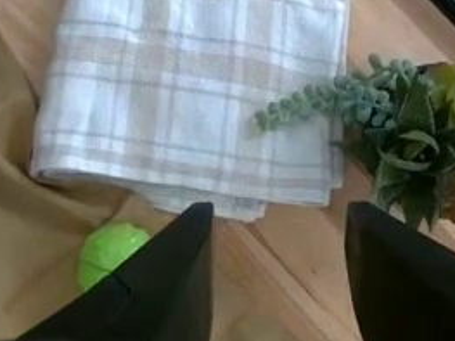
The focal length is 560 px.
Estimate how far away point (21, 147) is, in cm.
36.6
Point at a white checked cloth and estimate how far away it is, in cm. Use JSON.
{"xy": [201, 30], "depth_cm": 38.8}
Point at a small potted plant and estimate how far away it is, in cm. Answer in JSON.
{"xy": [428, 116], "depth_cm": 32.8}
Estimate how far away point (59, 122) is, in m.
0.36
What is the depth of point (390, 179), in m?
0.32
